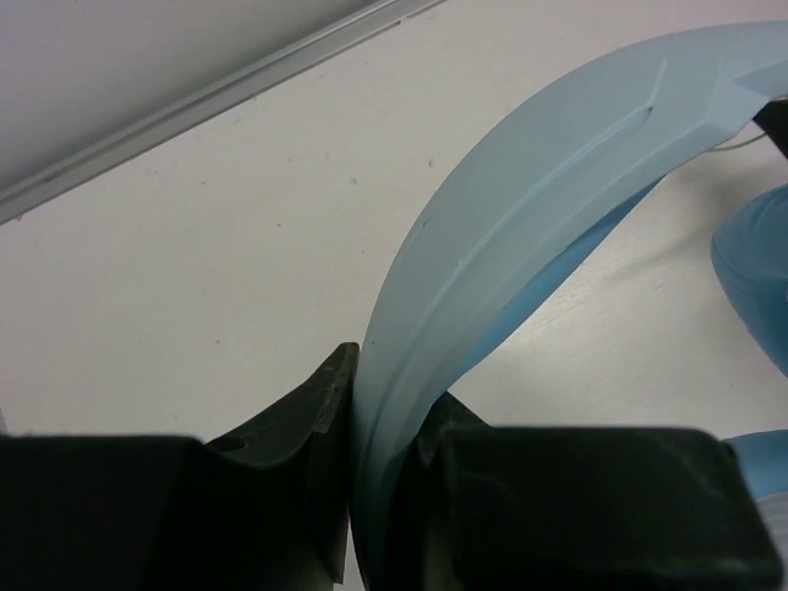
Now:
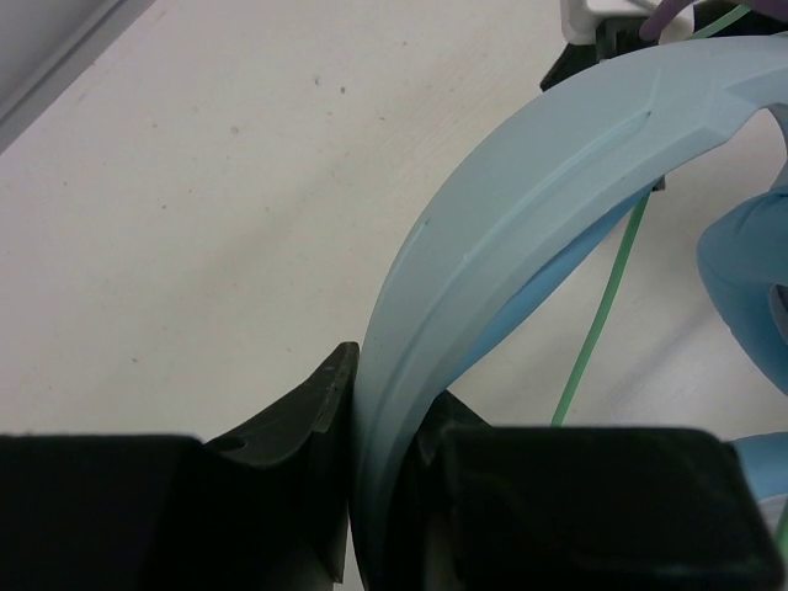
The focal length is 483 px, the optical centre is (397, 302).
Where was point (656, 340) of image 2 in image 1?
hidden
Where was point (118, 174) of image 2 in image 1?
[248, 188]
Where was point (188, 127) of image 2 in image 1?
[317, 168]
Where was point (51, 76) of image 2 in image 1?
[215, 96]
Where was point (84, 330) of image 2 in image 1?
[181, 304]
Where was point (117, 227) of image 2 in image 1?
[235, 229]
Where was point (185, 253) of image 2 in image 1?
[285, 266]
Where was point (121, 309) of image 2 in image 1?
[218, 296]
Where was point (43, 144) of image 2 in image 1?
[194, 147]
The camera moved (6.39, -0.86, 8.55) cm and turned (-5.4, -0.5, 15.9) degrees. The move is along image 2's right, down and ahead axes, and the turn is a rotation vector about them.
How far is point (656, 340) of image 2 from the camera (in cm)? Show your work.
Match in image 1: hidden, so can't triangulate
Depth by eye ≈ 39.3 cm
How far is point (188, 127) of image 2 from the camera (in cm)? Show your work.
Match in image 1: (317, 168)
Lens distortion: small
With the camera's turn undone = (317, 168) rotated by (5.4, 0.5, -15.9) degrees = (278, 146)
Parallax in x = 278 − 188 = 90 px
Pixels from centre = 278 − 397 = -119 px
Depth = (focal length × move right − pixels from centre × move ahead) / parallax = (483 × 6.39 − (-119) × 8.55) / 90 = (3086.37 − (-1017.45)) / 90 = 4103.82 / 90 = 45.6 cm
